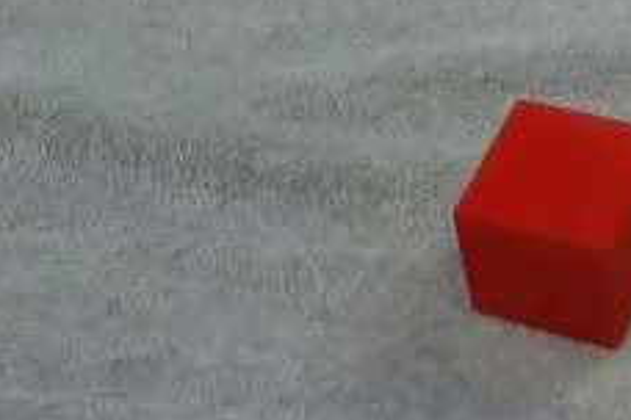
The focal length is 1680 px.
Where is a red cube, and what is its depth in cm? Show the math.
Pixel: (565, 222)
Edge pixels: (534, 327), (594, 114)
Size in pixels = sqrt((594 - 534)^2 + (327 - 114)^2) = 221 px
Physical size ≈ 5.4 cm
Distance = focal length * physical size / size in pixels = 1680 * 5.4 / 221 = 41.0 cm
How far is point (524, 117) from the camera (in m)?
0.418
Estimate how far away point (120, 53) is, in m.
0.515
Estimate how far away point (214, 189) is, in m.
0.469
